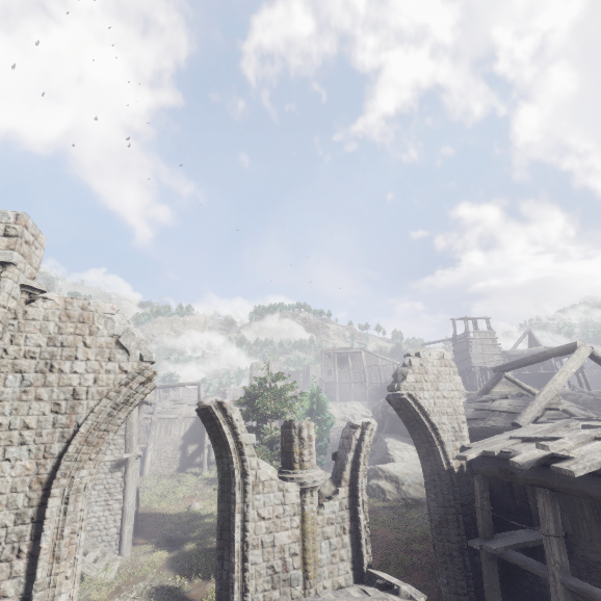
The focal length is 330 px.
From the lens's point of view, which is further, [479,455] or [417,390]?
[417,390]

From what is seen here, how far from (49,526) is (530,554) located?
13.9 meters

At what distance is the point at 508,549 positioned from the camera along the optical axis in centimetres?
933

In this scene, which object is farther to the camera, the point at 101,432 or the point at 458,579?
the point at 458,579

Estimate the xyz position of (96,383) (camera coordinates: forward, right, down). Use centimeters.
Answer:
(759, -481, 197)

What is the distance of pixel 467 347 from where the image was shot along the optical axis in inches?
1475

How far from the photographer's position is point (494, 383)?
17.7 metres

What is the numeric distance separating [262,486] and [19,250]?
26.8 feet

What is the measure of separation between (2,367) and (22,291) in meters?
1.82

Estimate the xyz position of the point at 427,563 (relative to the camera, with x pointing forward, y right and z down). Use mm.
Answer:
(13681, 5272, 10949)

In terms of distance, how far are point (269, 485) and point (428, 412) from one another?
6.24 meters

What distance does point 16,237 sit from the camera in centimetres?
744

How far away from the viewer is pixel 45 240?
28.6 ft

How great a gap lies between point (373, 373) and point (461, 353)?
63.2 feet

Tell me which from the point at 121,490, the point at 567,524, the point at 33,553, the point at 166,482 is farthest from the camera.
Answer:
the point at 166,482

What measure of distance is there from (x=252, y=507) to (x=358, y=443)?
12.1 ft

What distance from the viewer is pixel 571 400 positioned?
3022 centimetres

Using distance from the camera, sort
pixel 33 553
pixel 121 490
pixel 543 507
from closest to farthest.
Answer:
pixel 33 553 < pixel 543 507 < pixel 121 490

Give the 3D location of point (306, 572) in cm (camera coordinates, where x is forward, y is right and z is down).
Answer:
(831, 14, 698)

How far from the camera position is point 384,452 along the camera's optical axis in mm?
26975

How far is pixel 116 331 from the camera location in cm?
809

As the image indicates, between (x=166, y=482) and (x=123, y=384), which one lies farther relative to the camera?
(x=166, y=482)

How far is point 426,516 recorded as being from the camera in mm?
18611
